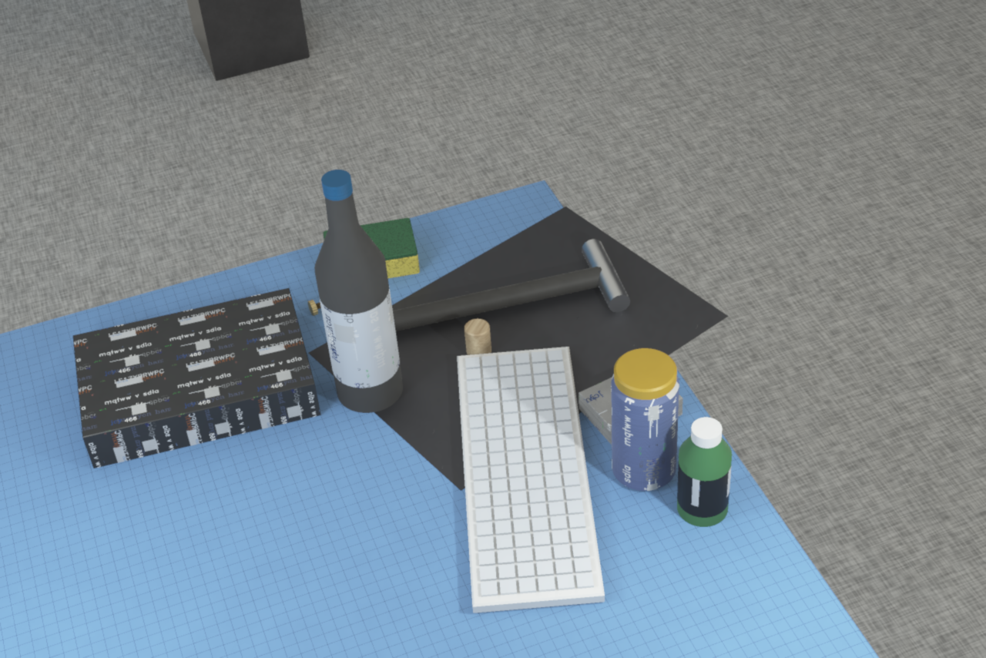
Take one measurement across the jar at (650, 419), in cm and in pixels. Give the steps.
Physical span ≈ 6.6 cm
Edge pixels: (612, 419), (677, 419)
Span in pixels = 677 − 612 = 65 px
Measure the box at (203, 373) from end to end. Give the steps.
Physical span ≈ 25.5 cm
Edge pixels: (79, 402), (305, 350)
Span in pixels = √((305 − 79)² + (402 − 350)²) = 232 px
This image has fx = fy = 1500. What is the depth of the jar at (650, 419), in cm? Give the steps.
Depth = focal length × physical span / span in pixels = 1500 × 6.6 / 65 = 152.3 cm
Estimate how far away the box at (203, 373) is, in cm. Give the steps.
Depth = focal length × physical span / span in pixels = 1500 × 25.5 / 232 = 164.9 cm
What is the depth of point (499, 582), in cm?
148.9
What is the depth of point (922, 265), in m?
2.894
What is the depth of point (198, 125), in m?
3.389
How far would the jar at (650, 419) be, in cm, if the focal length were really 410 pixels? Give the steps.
Depth = focal length × physical span / span in pixels = 410 × 6.6 / 65 = 41.6 cm
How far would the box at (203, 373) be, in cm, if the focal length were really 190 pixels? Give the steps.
Depth = focal length × physical span / span in pixels = 190 × 25.5 / 232 = 20.9 cm
